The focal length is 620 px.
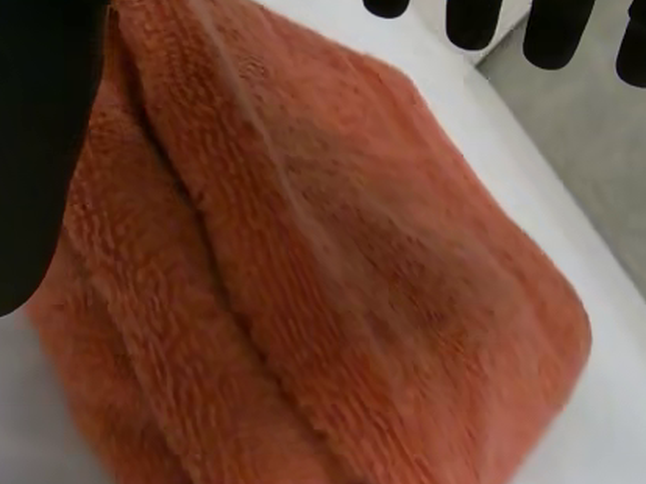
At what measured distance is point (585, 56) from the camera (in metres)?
0.803

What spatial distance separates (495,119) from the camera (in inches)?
29.91

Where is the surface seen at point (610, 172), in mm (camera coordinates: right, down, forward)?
(353, -85, 738)

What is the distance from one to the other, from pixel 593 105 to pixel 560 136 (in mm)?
55

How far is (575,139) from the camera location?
2.576ft

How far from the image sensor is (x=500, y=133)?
72.5 centimetres

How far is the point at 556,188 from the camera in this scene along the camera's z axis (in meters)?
0.732

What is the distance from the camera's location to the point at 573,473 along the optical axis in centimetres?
28.2

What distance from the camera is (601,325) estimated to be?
484mm

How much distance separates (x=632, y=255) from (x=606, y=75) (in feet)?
0.789

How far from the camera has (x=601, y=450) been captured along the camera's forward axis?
1.048 feet

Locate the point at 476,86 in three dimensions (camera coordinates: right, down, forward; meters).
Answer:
(0.205, -0.207, 0.821)

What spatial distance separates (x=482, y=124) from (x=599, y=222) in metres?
0.196
